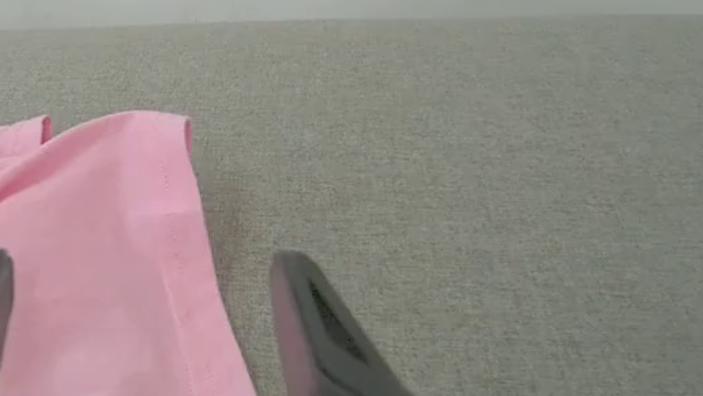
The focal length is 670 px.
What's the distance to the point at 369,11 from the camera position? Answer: About 58.1 centimetres from the camera.
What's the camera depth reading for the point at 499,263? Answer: It's 27.4 centimetres away.
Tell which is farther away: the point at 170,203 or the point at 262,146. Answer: That would be the point at 262,146.
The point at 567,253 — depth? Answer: Approximately 28.3 centimetres.
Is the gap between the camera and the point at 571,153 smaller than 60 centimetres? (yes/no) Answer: yes
